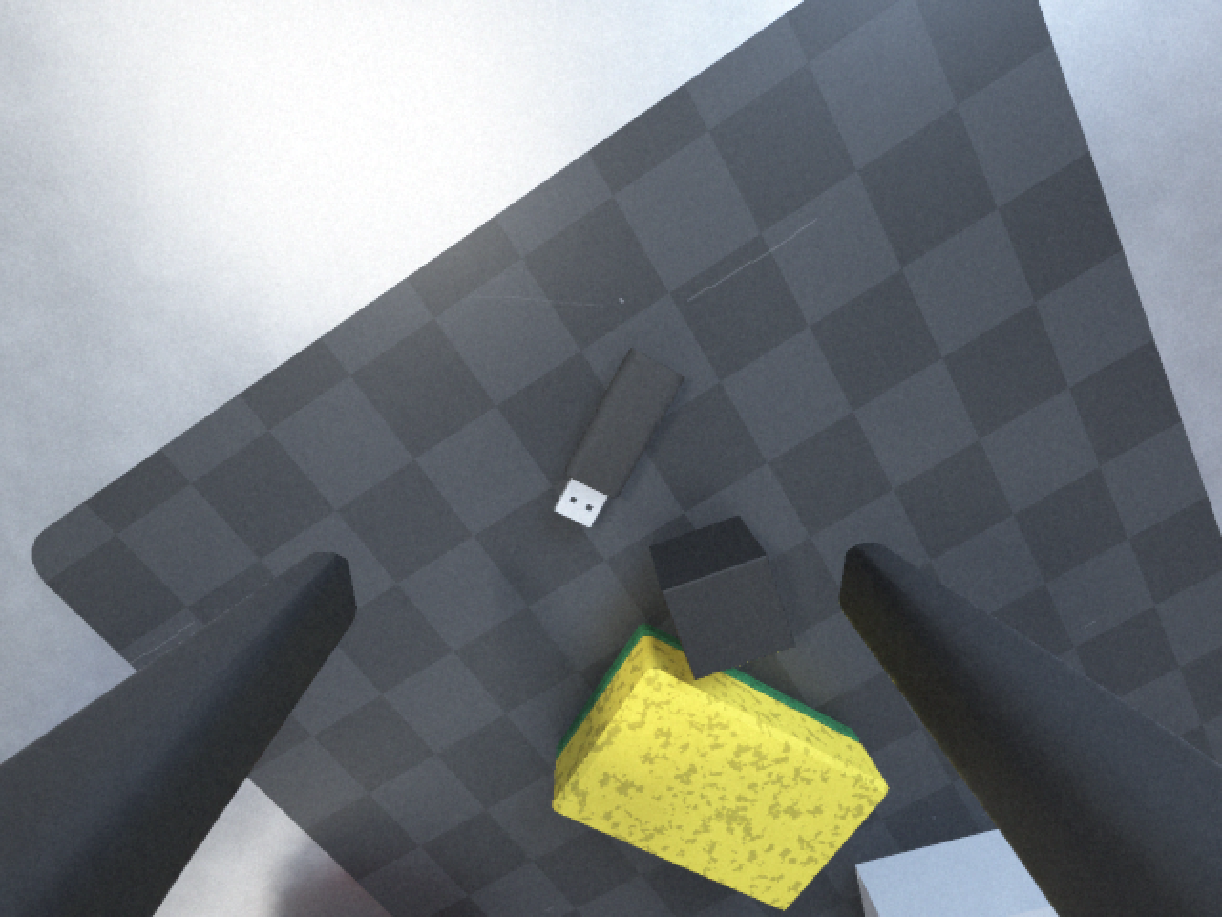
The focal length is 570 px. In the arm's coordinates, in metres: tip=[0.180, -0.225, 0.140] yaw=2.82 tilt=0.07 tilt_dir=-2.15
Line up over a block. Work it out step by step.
Block: pixel (720, 597)
Spot straight below the gripper: (595, 489)
Gap right in the image: about 0.032 m
Gap up in the image: about -0.023 m
Image right, in the arm's axes = (cos(yaw), sin(yaw)) = (cos(2.82), sin(2.82)) = (-0.949, 0.316)
Image up, in the arm's axes = (-sin(yaw), cos(yaw)) = (-0.316, -0.949)
Move = gap right * image right + gap up * image up = 0.032 * (-0.949, 0.316) + (-0.023) * (-0.316, -0.949) = (-0.023, 0.032) m
New position = tip + move = (0.180, -0.225) + (-0.023, 0.032) = (0.157, -0.193) m
Distance to move = sqrt((-0.023)^2 + 0.032^2) = 0.039 m
Lined up before the move (within 0.02 m)? 0.039 >= 0.02, so no
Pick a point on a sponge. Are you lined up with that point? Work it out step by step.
Sponge: pixel (713, 772)
Spot straight below the gripper: (595, 489)
Gap right in the image: about 0.034 m
Gap up in the image: about -0.085 m
Image right, in the arm's axes = (cos(yaw), sin(yaw)) = (cos(2.82), sin(2.82)) = (-0.949, 0.316)
Image up, in the arm's axes = (-sin(yaw), cos(yaw)) = (-0.316, -0.949)
Move = gap right * image right + gap up * image up = 0.034 * (-0.949, 0.316) + (-0.085) * (-0.316, -0.949) = (-0.005, 0.091) m
New position = tip + move = (0.180, -0.225) + (-0.005, 0.091) = (0.175, -0.134) m
Distance to move = sqrt((-0.005)^2 + 0.091^2) = 0.091 m
Lined up (within 0.02 m)? 0.091 >= 0.02, so no
